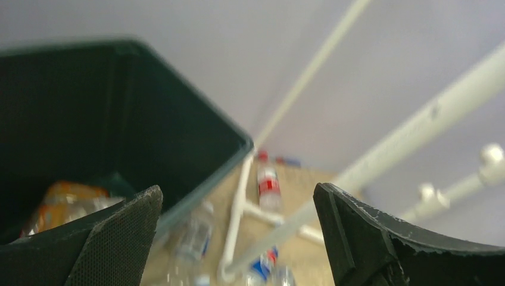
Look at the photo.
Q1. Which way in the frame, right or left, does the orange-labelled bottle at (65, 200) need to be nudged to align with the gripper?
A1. Right.

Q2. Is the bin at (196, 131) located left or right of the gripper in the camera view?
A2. Left.

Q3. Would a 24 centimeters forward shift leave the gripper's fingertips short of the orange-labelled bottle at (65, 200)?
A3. Nope.

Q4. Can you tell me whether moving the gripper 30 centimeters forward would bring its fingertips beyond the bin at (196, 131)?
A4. Yep.

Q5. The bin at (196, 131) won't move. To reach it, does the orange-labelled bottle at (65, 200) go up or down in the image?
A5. Up.

